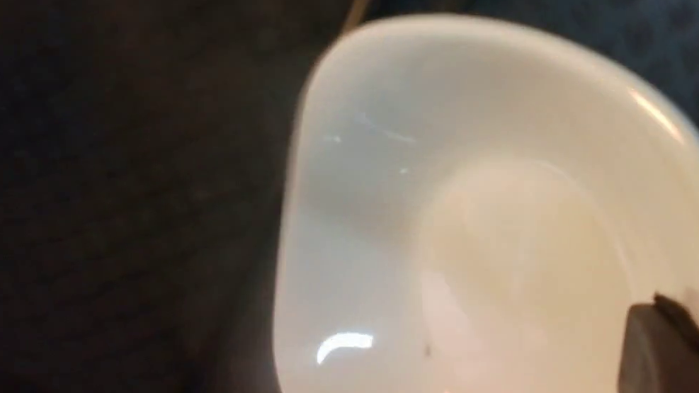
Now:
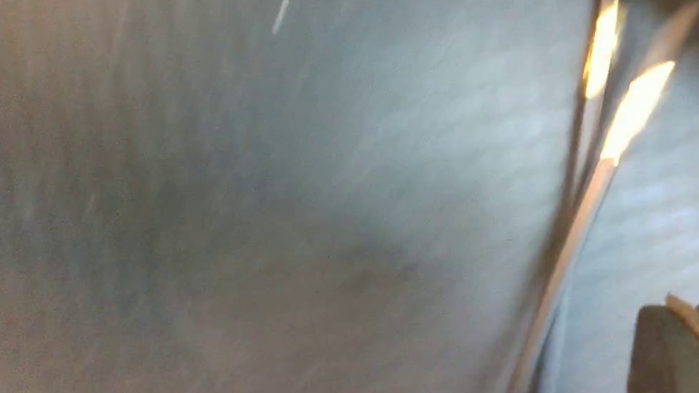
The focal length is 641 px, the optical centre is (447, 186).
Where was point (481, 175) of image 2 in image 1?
out of view
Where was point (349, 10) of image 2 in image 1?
out of view
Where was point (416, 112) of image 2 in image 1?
out of view
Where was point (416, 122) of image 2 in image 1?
out of view
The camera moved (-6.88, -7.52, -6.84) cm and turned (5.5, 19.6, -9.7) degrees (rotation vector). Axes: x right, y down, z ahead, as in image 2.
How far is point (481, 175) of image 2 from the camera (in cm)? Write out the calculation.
In image 1: out of view, so can't triangulate
Estimated depth: about 27.0 cm
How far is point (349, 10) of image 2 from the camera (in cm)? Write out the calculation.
In image 1: out of view, so can't triangulate
Estimated depth: about 26.1 cm
